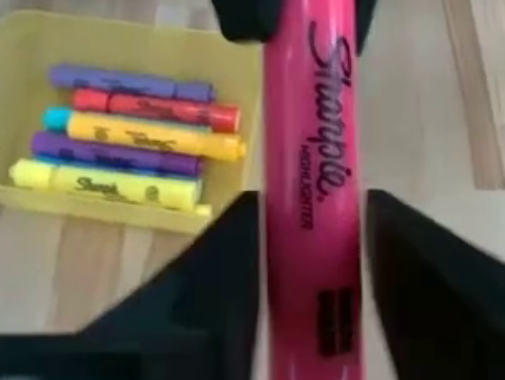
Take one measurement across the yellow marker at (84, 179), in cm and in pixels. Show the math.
Physical size ≈ 12.4 cm
Opposite edges: (11, 168), (199, 198)
Size in pixels = √((199 - 11)² + (198 - 168)²) = 190 px
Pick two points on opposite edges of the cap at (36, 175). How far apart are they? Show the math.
Physical size ≈ 2.8 cm
Opposite edges: (11, 169), (51, 179)
Size in pixels = √((51 - 11)² + (179 - 169)²) = 41 px
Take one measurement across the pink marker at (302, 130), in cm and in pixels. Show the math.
Physical size ≈ 1.5 cm
Opposite edges: (266, 132), (355, 129)
Size in pixels = √((355 - 266)² + (132 - 129)²) = 89 px
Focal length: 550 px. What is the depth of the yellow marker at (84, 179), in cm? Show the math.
Distance = focal length × physical size / size in pixels = 550 × 12.4 / 190 = 35.9 cm
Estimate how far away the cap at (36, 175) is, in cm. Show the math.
Distance = focal length × physical size / size in pixels = 550 × 2.8 / 41 = 37.6 cm
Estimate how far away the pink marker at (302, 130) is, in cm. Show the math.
Distance = focal length × physical size / size in pixels = 550 × 1.5 / 89 = 9.3 cm
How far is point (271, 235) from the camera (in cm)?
9.4
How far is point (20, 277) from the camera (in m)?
0.351
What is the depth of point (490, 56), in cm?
43.0
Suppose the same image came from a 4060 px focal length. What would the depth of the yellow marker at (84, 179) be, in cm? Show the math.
Distance = focal length × physical size / size in pixels = 4060 × 12.4 / 190 = 265.0 cm
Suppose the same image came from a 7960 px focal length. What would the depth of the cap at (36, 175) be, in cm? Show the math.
Distance = focal length × physical size / size in pixels = 7960 × 2.8 / 41 = 543.6 cm
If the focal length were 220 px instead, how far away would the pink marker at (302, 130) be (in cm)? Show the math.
Distance = focal length × physical size / size in pixels = 220 × 1.5 / 89 = 3.7 cm
